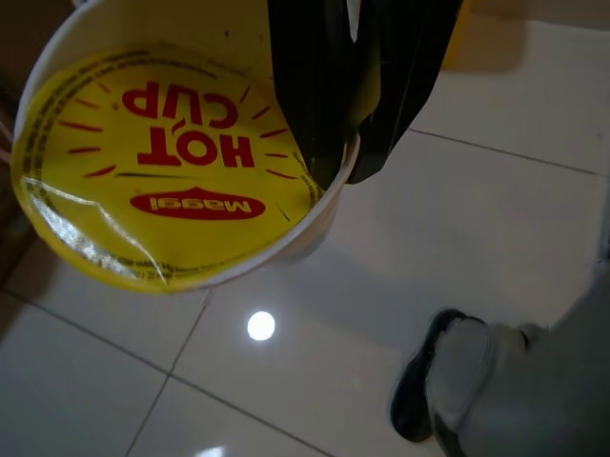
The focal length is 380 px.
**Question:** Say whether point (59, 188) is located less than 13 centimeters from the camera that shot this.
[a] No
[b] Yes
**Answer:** b

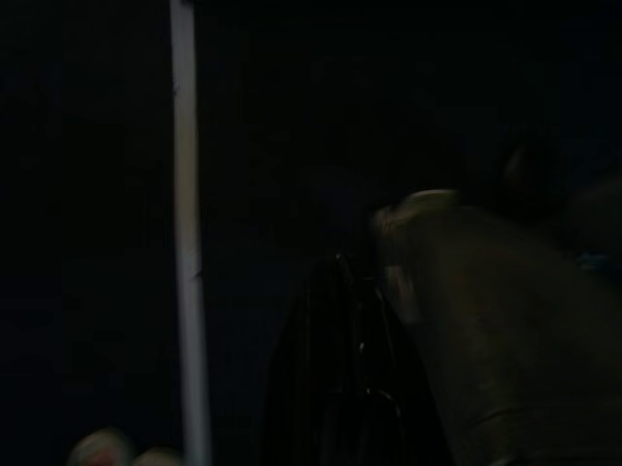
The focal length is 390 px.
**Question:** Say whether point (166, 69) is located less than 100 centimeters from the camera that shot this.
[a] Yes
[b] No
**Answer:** a

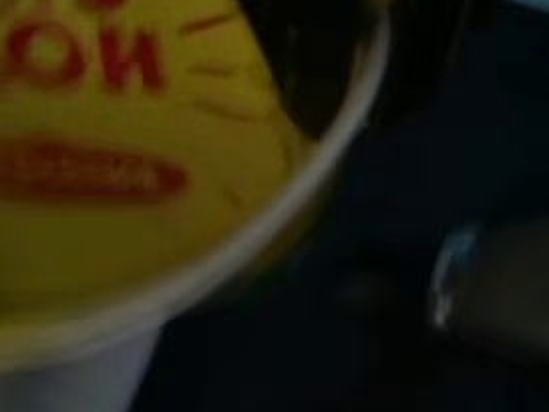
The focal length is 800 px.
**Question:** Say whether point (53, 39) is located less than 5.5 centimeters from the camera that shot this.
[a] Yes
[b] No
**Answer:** b

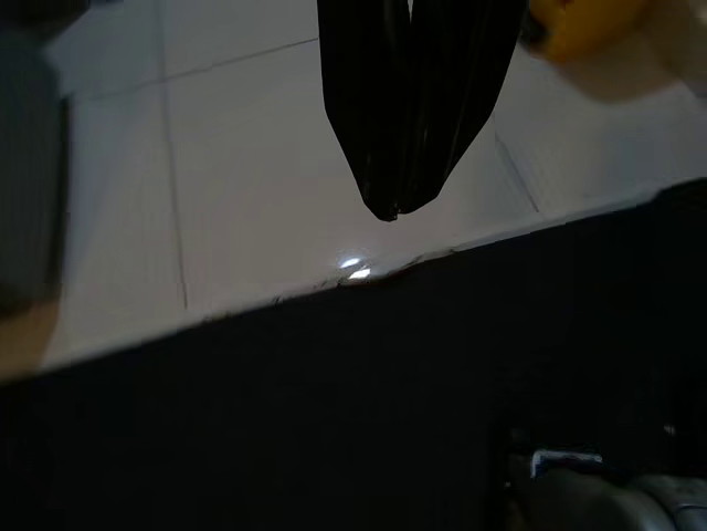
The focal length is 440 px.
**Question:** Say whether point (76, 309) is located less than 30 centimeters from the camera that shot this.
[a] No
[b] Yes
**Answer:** a

